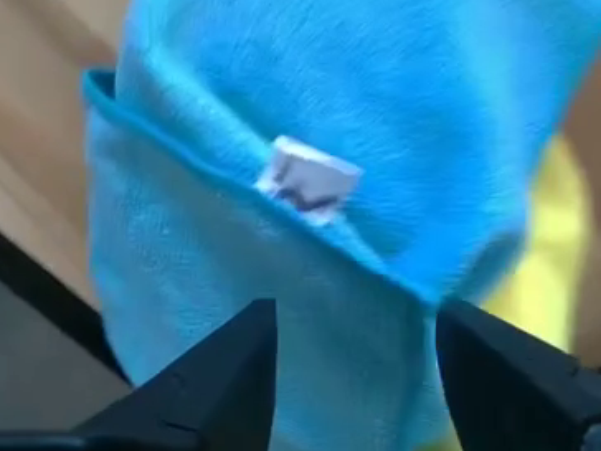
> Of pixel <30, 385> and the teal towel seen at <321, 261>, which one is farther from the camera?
pixel <30, 385>
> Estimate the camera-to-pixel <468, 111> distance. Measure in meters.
0.140 m
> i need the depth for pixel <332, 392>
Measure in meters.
0.146 m
